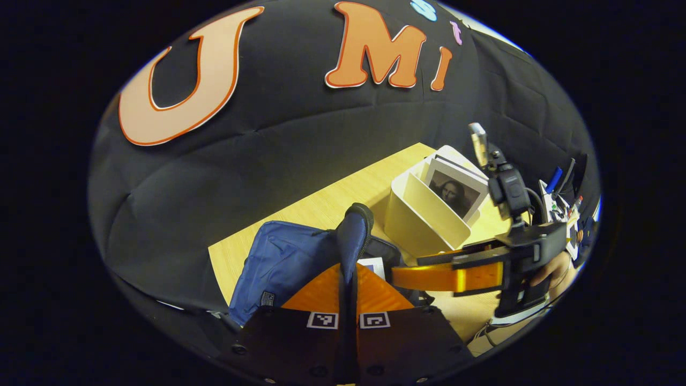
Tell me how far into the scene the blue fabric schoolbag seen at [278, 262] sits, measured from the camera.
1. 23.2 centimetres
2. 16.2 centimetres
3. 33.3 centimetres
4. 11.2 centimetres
3
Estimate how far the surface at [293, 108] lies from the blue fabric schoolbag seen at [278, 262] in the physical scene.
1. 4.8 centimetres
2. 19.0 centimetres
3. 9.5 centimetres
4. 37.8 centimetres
4
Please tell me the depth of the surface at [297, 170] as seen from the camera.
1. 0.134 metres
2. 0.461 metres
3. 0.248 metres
2
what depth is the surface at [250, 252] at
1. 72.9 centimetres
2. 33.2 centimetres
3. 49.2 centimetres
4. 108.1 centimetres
2
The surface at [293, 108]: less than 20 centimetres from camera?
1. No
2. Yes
1
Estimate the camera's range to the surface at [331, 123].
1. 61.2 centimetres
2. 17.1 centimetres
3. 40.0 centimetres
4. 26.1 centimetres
3
